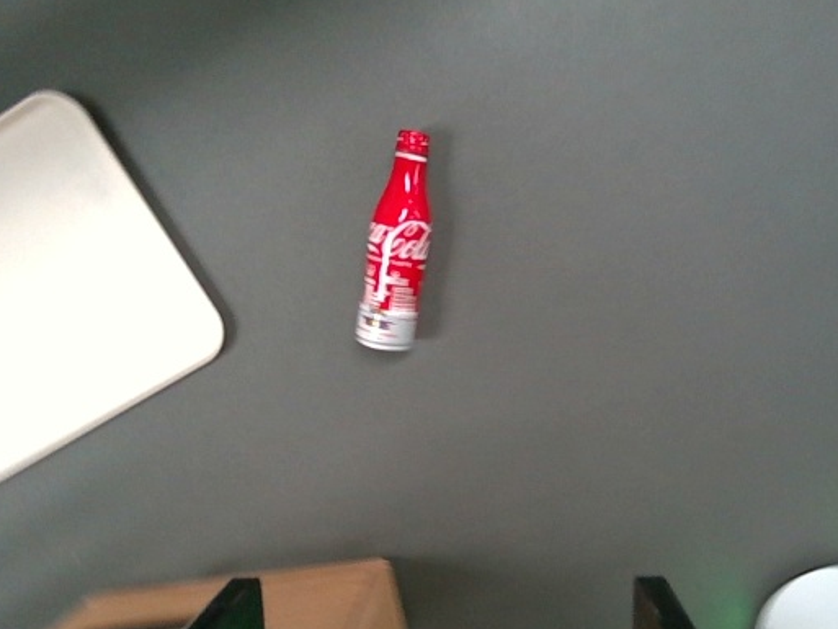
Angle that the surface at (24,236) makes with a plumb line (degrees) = 89
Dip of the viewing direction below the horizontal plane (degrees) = 79
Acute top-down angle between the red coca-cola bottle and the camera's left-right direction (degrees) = 81
